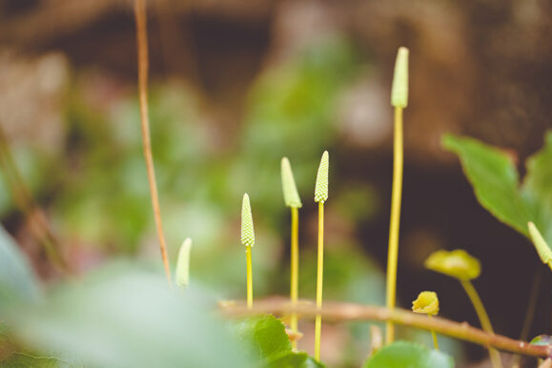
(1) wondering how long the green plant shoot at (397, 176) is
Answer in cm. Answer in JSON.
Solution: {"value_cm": 8.1}
